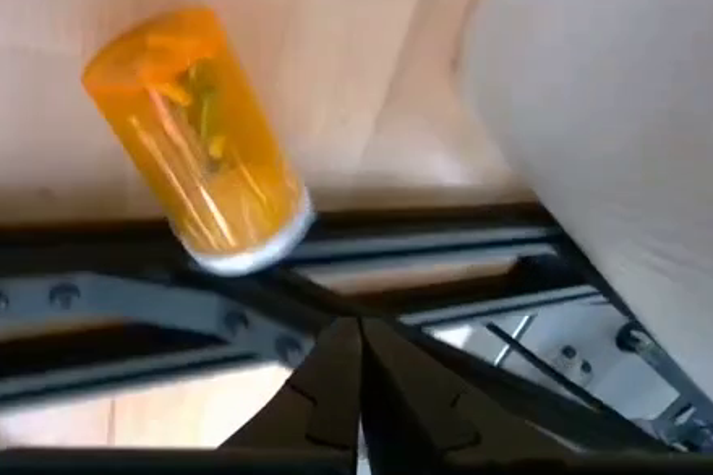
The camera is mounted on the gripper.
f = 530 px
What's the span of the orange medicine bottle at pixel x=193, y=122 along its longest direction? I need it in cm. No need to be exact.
8cm.
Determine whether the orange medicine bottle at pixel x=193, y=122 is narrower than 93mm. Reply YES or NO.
YES.
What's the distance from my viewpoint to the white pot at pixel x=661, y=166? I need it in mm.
150mm.
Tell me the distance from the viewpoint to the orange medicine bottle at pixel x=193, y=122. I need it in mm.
149mm.
